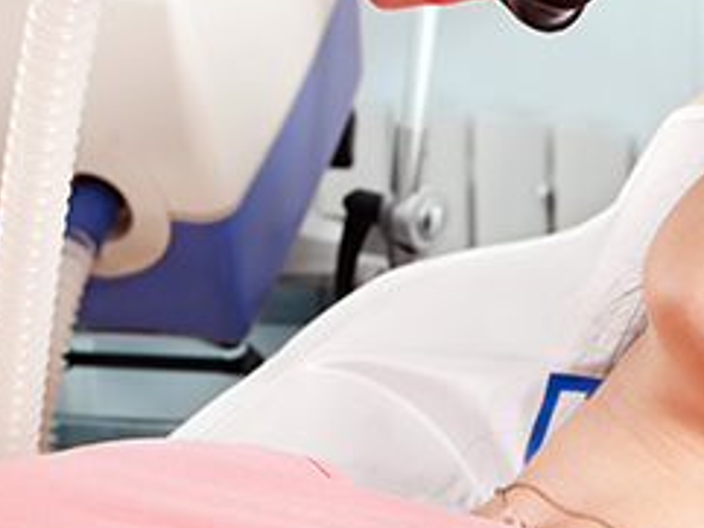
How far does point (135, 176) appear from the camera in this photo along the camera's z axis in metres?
1.66

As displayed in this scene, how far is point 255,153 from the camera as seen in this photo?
167 centimetres

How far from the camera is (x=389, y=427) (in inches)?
52.6

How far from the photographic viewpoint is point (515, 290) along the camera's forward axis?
1473 mm

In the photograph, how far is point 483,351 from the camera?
1.42m

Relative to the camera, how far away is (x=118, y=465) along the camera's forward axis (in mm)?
966

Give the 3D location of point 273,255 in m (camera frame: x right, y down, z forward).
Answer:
(-0.05, -0.01, 1.79)

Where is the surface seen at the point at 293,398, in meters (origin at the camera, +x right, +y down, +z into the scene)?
(-0.03, 0.07, 1.34)

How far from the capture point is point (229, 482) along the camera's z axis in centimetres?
98

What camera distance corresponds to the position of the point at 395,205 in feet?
6.23

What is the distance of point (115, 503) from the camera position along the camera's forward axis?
0.94 m
